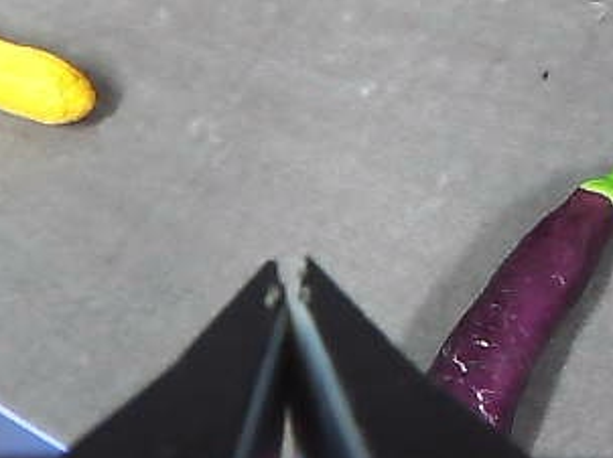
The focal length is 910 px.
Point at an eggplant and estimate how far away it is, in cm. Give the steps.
Position in the image: (532, 300)
Edge pixels: (502, 265), (573, 304)
Apparent span = sqrt((573 - 502)^2 + (304 - 265)^2) = 81 px
True span: about 3.1 cm
Distance = focal length * true span / apparent span = 910 * 3.1 / 81 = 34.8 cm
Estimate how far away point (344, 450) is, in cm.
8.7
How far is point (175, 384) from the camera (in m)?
0.092
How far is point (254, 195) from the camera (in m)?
0.445
